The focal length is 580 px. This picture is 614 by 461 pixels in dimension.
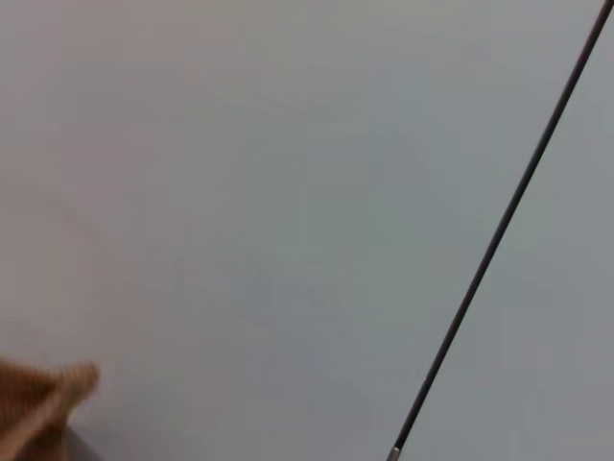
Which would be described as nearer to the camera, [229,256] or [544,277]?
[544,277]

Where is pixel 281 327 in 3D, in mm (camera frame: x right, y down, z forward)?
(-18, 54, 329)

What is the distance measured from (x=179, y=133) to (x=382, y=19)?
0.136m

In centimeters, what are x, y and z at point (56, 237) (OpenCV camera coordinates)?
(-17.7, 0.4, 40.2)

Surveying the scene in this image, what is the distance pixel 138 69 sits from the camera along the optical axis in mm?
356

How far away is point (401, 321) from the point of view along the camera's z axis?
0.298m

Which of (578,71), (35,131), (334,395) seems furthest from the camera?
(35,131)

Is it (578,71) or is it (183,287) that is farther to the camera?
(183,287)

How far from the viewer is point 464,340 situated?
284 mm

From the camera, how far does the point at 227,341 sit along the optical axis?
345 mm

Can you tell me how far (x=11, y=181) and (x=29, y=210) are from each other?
2.6 cm

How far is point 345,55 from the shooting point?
0.974 feet

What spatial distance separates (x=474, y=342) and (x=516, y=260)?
4.5 cm

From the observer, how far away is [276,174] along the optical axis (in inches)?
12.66

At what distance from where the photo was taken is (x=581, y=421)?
0.263m

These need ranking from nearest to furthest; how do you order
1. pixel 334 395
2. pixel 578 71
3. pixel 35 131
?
pixel 578 71, pixel 334 395, pixel 35 131

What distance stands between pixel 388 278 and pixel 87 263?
21.0cm

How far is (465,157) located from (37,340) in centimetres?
31.9

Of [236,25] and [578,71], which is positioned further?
[236,25]

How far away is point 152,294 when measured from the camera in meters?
0.366

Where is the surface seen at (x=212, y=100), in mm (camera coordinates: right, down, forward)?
(-58, -75, 334)

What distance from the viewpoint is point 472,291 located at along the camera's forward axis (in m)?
0.281

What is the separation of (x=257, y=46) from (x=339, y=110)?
60 millimetres
